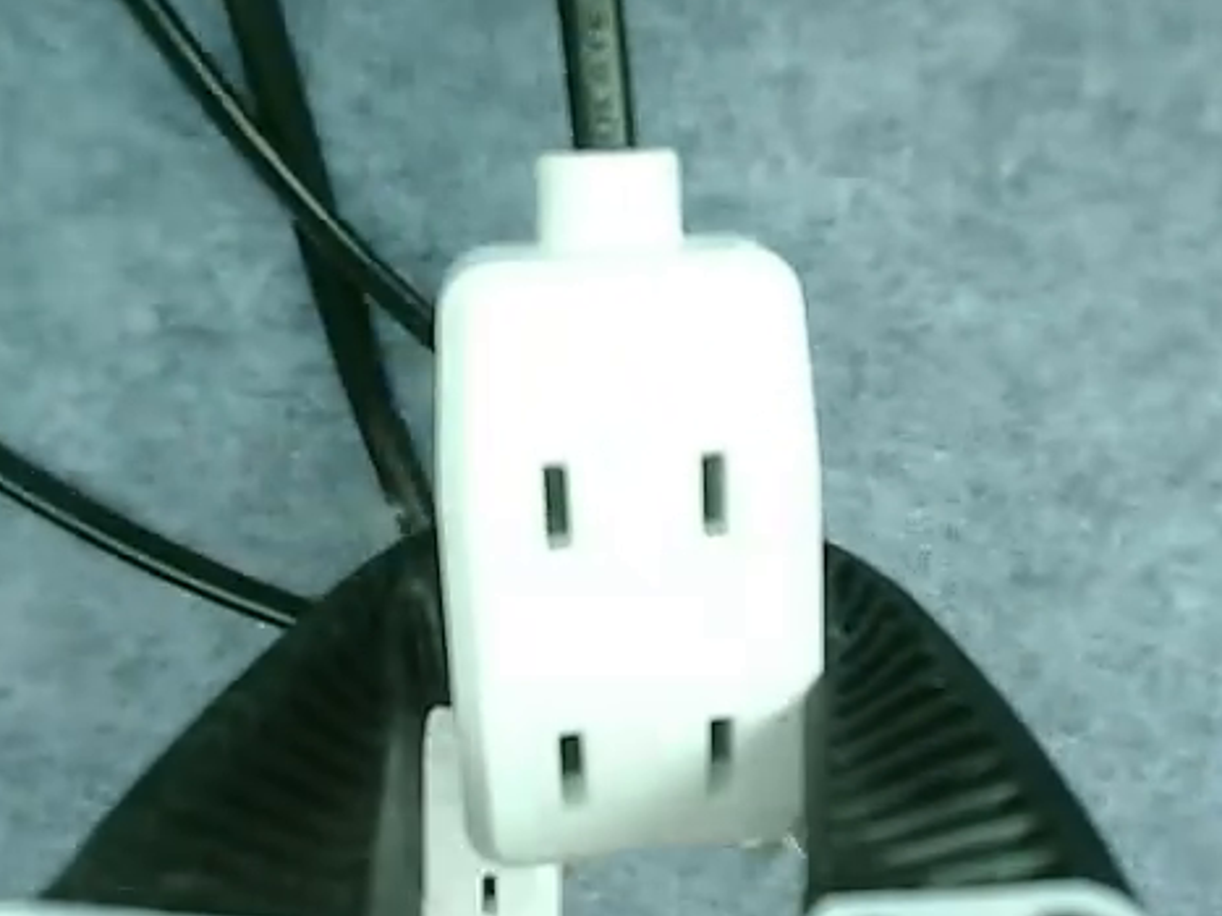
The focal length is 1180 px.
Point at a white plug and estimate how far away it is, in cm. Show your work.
Pixel: (629, 422)
Endpoints: (620, 151), (640, 847)
Span in the image = sqrt((640 - 620)^2 + (847 - 151)^2) = 696 px
Physical span: about 5.8 cm
Distance = focal length * physical span / span in the image = 1180 * 5.8 / 696 = 9.8 cm
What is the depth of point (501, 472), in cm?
9.4
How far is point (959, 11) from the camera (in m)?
0.129
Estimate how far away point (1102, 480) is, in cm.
15.3
